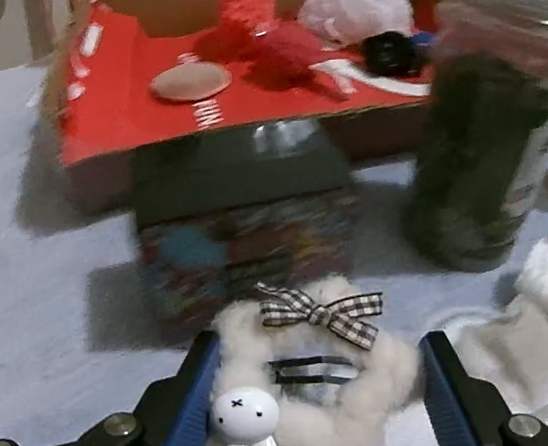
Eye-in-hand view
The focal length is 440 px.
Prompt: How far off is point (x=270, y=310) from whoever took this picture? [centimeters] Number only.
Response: 11.4

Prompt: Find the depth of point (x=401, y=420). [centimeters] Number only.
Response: 13.3

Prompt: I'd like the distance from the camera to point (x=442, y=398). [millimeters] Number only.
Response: 90

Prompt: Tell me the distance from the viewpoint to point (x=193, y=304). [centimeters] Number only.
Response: 14.1

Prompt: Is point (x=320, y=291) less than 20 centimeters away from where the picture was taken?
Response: yep

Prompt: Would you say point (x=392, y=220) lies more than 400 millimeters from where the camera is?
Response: nope

